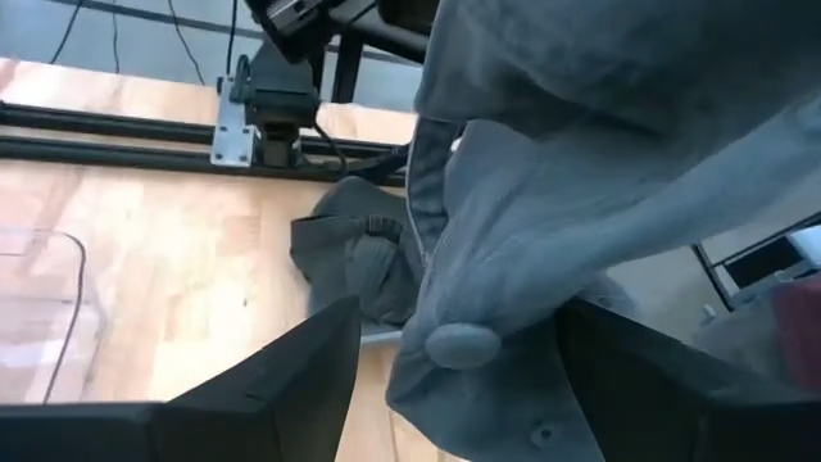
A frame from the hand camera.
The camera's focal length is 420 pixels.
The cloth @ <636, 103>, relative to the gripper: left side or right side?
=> right
